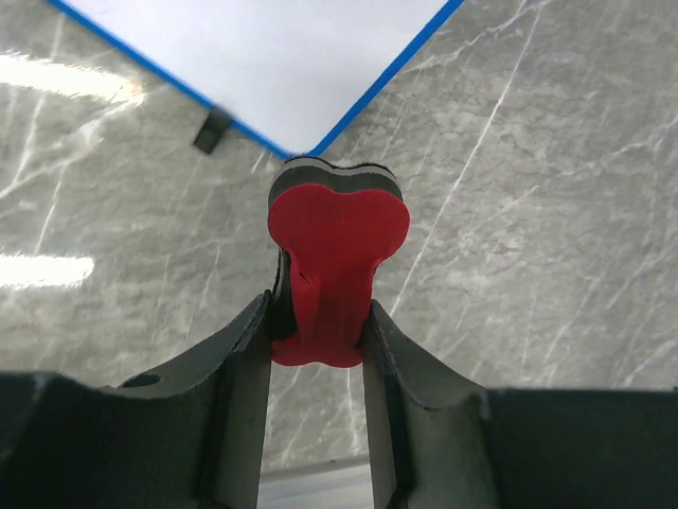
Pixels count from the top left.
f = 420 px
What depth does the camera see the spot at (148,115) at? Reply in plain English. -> Maybe 256 mm.
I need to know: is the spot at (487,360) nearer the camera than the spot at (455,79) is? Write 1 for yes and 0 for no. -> 0
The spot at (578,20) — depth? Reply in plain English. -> Its depth is about 364 mm.
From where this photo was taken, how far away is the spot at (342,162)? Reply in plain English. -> Depth: 311 mm.
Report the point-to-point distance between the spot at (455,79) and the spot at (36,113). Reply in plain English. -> About 290 mm.
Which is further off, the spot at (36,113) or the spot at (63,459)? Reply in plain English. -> Looks like the spot at (36,113).
